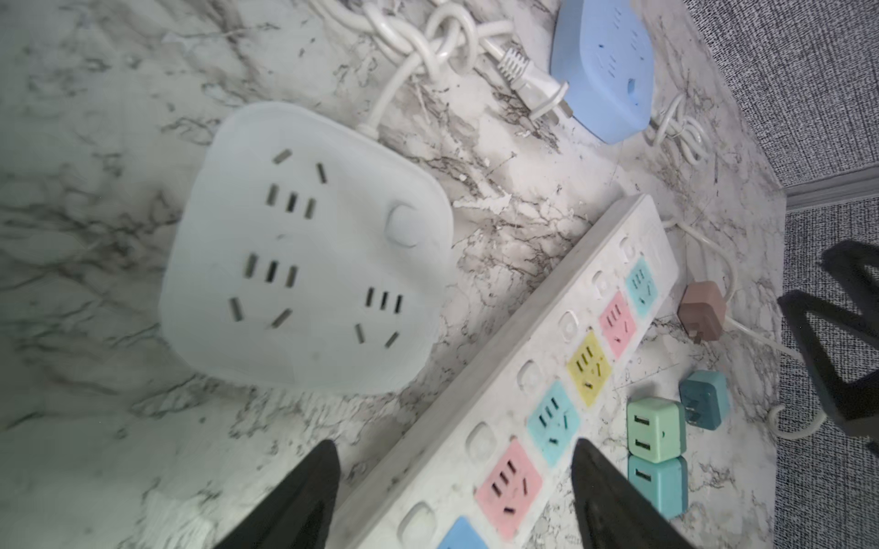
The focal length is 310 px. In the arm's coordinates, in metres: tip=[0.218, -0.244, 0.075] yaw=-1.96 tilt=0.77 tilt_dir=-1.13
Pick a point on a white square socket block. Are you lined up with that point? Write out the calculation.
White square socket block: at (309, 267)
Going straight down, the gripper lands at: (375, 397)
Offset right in the picture: about -0.037 m
Offset up in the picture: about 0.055 m
Picture right, in the arm's axes = (cos(yaw), sin(yaw)) = (cos(-1.96), sin(-1.96)) = (-0.379, -0.925)
Picture up, in the arm's axes = (-sin(yaw), cos(yaw)) = (0.925, -0.379)
Move = offset right * picture right + offset up * picture up = -0.037 * (-0.379, -0.925) + 0.055 * (0.925, -0.379) = (0.065, 0.013) m
Target = tip + move = (0.218, -0.244) + (0.065, 0.013) = (0.283, -0.231) m
Length of the move = sqrt(0.065^2 + 0.013^2) = 0.066 m
Lined up (within 0.02 m)? 0.066 >= 0.02, so no
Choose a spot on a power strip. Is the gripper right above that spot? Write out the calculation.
Power strip: at (459, 488)
Going straight down, the gripper lands at: (375, 397)
Offset right in the picture: about 0.029 m
Offset up in the picture: about -0.034 m
Picture right, in the arm's axes = (cos(yaw), sin(yaw)) = (cos(-1.96), sin(-1.96)) = (-0.379, -0.925)
Picture up, in the arm's axes = (-sin(yaw), cos(yaw)) = (0.925, -0.379)
Move = offset right * picture right + offset up * picture up = 0.029 * (-0.379, -0.925) + (-0.034) * (0.925, -0.379) = (-0.042, -0.014) m
Target = tip + move = (0.218, -0.244) + (-0.042, -0.014) = (0.176, -0.258) m
Length of the move = sqrt((-0.042)^2 + (-0.014)^2) = 0.044 m
Lined up (within 0.02 m)? 0.044 >= 0.02, so no
